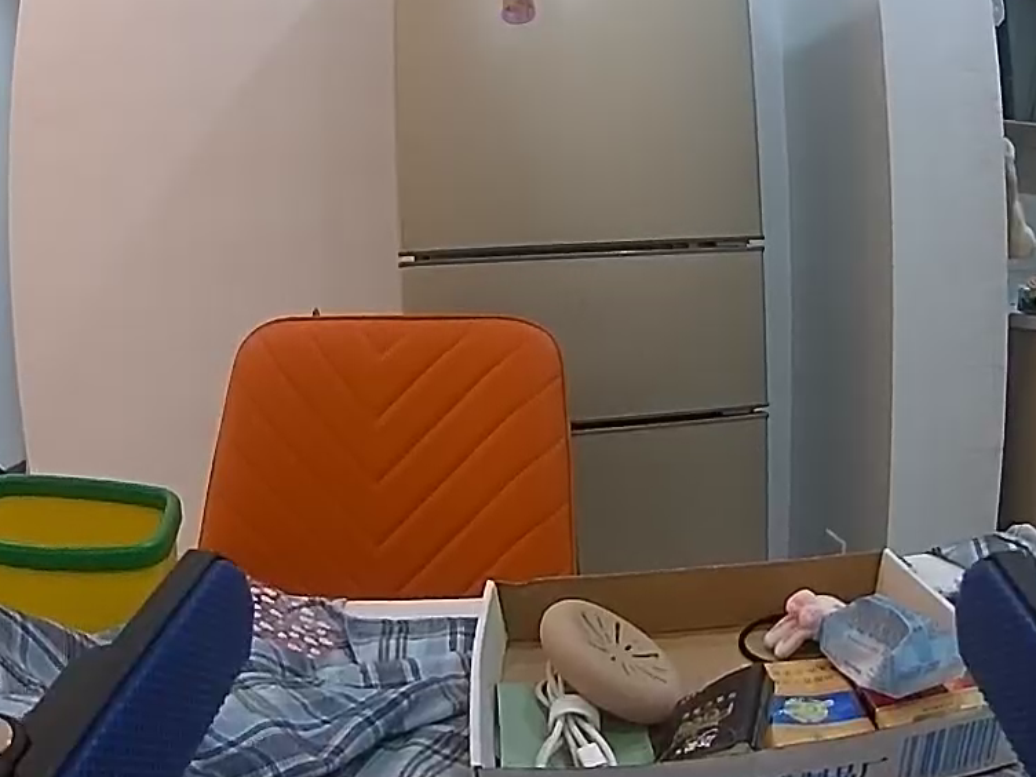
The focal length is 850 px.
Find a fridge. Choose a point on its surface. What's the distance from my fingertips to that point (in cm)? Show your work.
Where the fingertips would meet: at (606, 532), depth: about 13.1 cm
Fridge: at (573, 30), depth: about 115.5 cm
Forward = object depth - fingertip depth = 115.5 - 13.1 = 102.4 cm
Right of the fingertips: about -4.9 cm
Down from the fingertips: about -43.2 cm
Straight-line distance = sqrt(forward^2 + right^2 + down^2) = sqrt(102.4^2 + (-4.9)^2 + (-43.2)^2) = 111.2 cm
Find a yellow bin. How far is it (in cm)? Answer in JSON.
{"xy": [75, 553], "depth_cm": 36.9}
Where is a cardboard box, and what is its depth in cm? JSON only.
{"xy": [695, 616], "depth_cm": 47.4}
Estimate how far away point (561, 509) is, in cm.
69.6
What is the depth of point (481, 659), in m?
0.377
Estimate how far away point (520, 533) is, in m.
0.700
